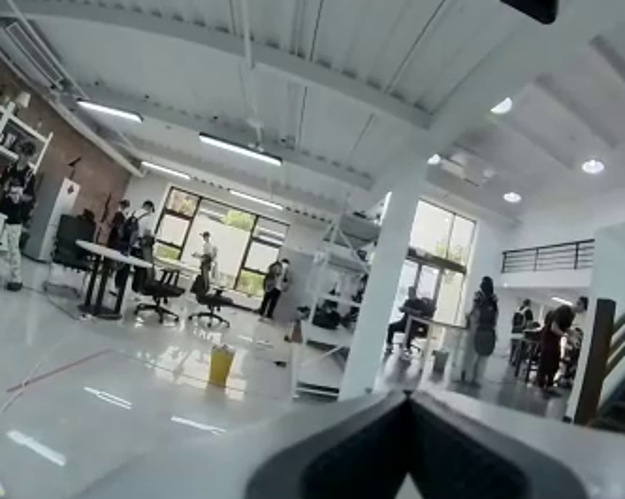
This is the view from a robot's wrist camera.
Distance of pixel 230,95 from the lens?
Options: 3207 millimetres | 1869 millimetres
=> 3207 millimetres
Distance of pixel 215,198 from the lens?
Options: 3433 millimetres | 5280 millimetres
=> 5280 millimetres
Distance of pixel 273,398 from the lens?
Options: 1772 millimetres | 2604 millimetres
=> 2604 millimetres
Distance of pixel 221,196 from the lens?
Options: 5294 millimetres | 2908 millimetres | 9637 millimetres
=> 5294 millimetres
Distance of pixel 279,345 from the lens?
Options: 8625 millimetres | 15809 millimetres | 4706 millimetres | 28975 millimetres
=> 4706 millimetres
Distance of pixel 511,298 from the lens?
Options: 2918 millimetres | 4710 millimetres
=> 4710 millimetres
